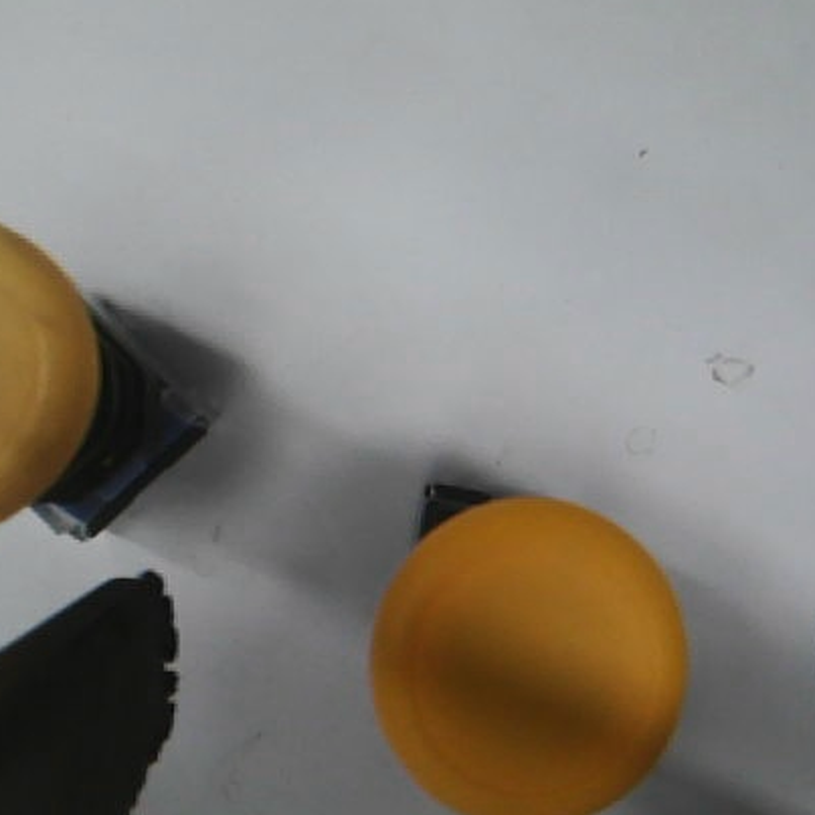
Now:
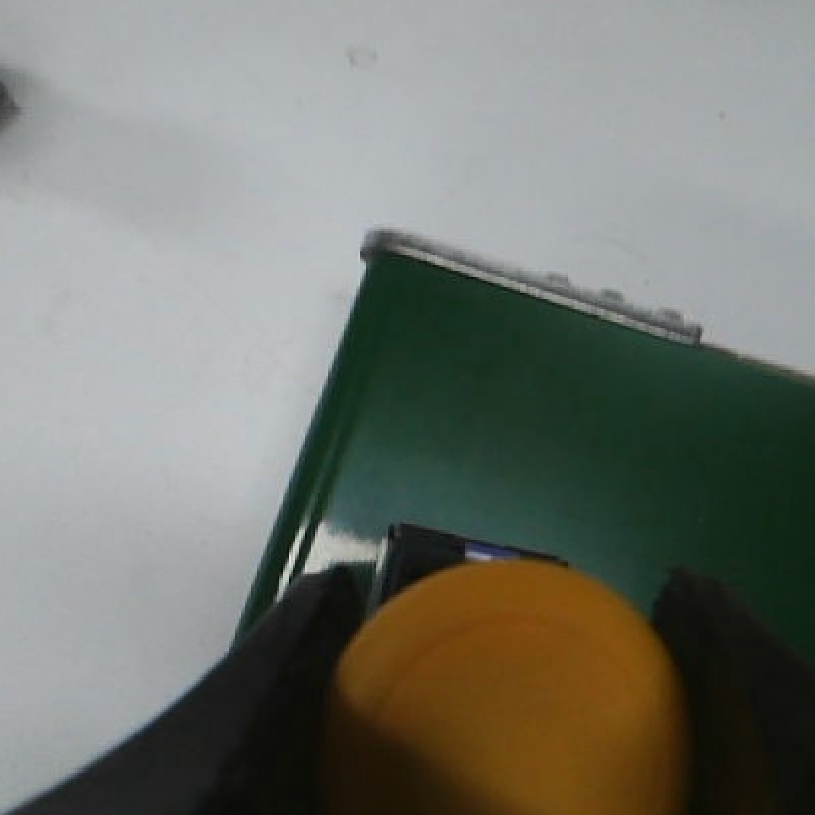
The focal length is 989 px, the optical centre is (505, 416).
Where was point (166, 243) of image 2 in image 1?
hidden
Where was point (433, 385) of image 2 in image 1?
out of view
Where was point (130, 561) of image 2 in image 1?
out of view
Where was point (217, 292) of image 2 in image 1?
hidden
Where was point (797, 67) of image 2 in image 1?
out of view
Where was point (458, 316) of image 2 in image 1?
out of view
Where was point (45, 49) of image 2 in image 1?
[262, 322]
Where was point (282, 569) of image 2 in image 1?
out of view
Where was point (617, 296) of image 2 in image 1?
out of view
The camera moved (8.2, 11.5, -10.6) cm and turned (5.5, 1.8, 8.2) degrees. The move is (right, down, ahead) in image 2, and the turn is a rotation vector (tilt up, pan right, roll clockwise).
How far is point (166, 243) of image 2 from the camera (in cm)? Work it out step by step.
Same point in image 1: hidden, so can't triangulate
Estimated depth ≈ 28.7 cm
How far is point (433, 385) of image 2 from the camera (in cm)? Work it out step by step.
Same point in image 1: out of view, so can't triangulate
Estimated depth ≈ 22.0 cm
